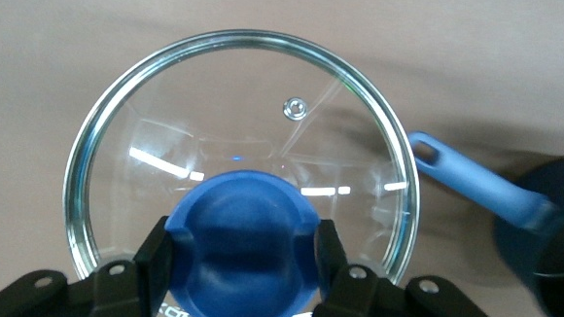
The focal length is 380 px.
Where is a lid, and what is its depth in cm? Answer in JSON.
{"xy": [229, 100], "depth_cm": 39.0}
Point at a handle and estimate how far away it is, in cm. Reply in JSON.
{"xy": [523, 207], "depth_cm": 33.7}
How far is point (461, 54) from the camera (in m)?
0.390
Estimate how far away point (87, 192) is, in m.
0.176
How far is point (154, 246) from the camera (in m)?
0.131
